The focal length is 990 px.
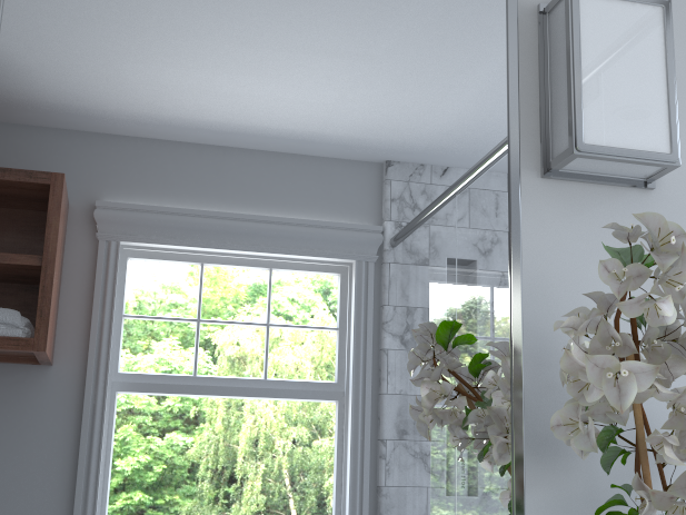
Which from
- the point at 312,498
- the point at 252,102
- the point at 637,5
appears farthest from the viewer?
the point at 637,5

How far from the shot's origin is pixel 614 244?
1372 millimetres

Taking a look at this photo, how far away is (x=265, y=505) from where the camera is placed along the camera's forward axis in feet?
3.82

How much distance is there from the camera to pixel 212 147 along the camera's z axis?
4.08ft

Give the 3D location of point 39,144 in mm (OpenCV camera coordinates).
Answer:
(-362, -136, 1198)

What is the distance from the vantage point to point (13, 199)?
1.18 meters

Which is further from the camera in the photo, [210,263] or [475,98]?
[475,98]

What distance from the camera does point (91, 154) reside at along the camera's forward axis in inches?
47.6

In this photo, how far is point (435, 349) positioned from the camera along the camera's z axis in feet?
4.10

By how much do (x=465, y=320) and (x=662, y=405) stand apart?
1.02 ft

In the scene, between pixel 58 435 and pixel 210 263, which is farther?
pixel 210 263

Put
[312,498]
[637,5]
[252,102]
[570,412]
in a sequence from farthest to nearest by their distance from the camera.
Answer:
[637,5] > [252,102] > [312,498] > [570,412]

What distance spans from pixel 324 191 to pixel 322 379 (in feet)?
0.79

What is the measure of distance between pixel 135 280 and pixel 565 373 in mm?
515

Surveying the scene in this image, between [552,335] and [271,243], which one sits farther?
[552,335]

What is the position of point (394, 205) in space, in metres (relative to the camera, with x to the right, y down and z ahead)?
(0.07, -0.07, 1.28)

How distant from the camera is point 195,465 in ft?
3.79

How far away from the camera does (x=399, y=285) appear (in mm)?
1259

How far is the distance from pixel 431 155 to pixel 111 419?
0.53 m

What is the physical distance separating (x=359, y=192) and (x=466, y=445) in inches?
13.7

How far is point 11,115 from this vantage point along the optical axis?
120 cm

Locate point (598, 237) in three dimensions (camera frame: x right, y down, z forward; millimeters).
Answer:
(359, -28, 1368)

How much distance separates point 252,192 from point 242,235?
0.19ft
